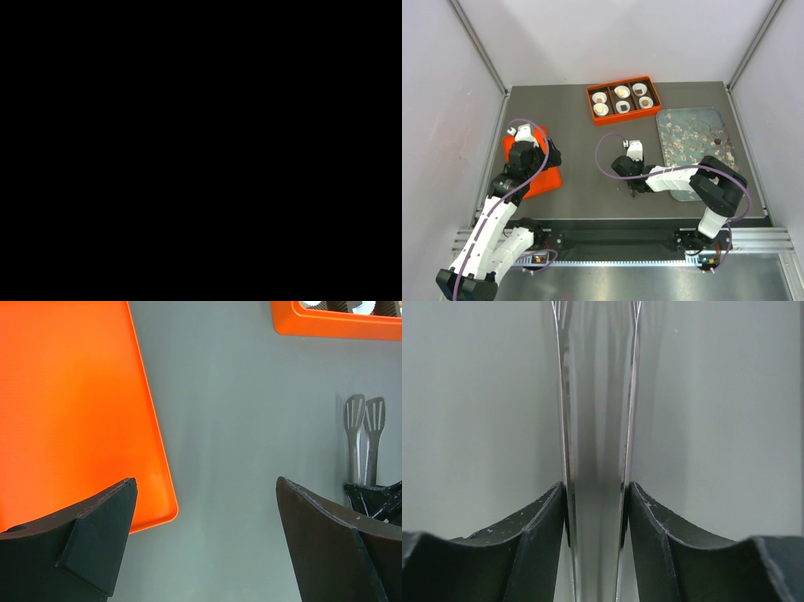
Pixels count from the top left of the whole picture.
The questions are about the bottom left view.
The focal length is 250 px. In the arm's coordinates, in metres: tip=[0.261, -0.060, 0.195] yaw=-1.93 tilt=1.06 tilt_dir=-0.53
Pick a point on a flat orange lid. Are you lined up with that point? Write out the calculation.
Flat orange lid: at (69, 407)
Where the gripper would land if lowered vertically: (167, 487)
Error right in the picture: about -0.123 m
Error up in the picture: about 0.096 m
Picture right, in the arm's axes = (cos(yaw), sin(yaw)) = (cos(-1.93), sin(-1.93)) = (-0.352, -0.936)
Picture up, in the arm's axes = (-sin(yaw), cos(yaw)) = (0.936, -0.352)
Move = error right * picture right + error up * picture up = -0.123 * (-0.352, -0.936) + 0.096 * (0.936, -0.352) = (0.133, 0.081) m
New position = tip + move = (0.261, -0.060) + (0.133, 0.081) = (0.394, 0.021) m
Distance to move = sqrt(0.133^2 + 0.081^2) = 0.156 m
Lined up (within 0.02 m)? 0.156 >= 0.02, so no
